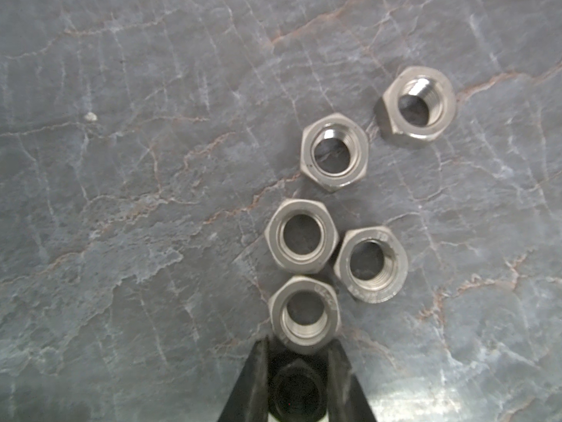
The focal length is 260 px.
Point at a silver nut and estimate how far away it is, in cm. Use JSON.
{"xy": [337, 127], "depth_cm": 9.0}
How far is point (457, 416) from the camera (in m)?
0.098
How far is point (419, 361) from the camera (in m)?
0.099
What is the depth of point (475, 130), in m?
0.101
